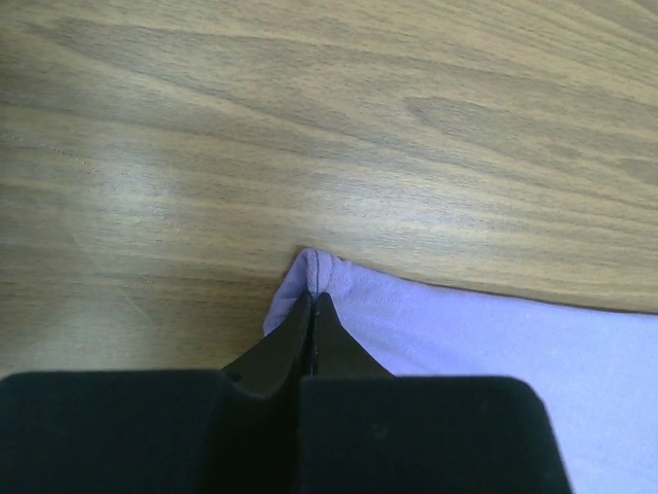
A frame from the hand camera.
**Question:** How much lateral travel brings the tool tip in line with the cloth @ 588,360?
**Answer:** Right by 138 millimetres.

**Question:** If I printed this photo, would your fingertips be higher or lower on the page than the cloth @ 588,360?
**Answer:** Higher.

